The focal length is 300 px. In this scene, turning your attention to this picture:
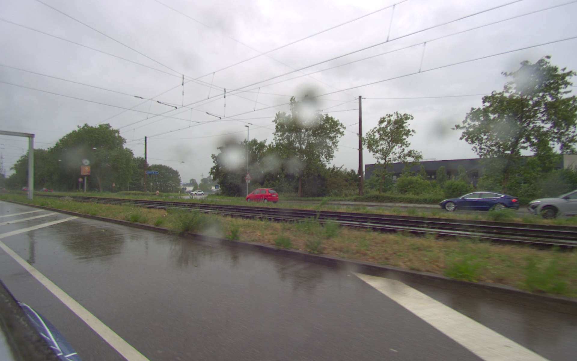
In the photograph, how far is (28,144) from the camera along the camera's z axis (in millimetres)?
27791

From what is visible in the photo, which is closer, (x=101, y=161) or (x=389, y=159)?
(x=389, y=159)

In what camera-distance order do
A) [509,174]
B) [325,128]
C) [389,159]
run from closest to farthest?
[509,174], [389,159], [325,128]

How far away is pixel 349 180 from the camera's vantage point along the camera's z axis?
44904mm

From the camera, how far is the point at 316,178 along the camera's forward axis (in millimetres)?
38377

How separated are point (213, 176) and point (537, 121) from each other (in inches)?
2315

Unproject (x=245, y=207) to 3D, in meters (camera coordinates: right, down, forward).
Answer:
(-2.57, 1.83, 20.12)

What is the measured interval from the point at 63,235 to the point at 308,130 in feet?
118

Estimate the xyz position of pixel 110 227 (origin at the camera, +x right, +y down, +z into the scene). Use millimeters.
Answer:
(-6509, 1741, 11237)

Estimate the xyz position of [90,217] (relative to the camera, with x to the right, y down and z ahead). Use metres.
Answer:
(-8.78, 1.69, 13.57)

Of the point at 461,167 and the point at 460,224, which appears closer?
the point at 460,224

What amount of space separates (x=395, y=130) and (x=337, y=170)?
59.9ft

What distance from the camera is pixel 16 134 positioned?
2682 centimetres

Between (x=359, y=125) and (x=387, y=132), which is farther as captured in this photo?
(x=359, y=125)

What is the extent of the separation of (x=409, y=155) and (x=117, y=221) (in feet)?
88.6

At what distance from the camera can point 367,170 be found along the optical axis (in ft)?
108

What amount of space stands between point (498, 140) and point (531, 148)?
4.45 m

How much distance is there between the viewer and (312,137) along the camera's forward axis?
37.8 m

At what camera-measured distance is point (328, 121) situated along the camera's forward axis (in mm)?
37518

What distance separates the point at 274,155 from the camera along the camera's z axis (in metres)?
40.2

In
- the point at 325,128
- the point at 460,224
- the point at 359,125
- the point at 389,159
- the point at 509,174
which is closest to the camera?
the point at 460,224

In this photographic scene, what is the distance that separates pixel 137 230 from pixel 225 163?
5036cm

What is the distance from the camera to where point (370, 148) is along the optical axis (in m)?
29.7
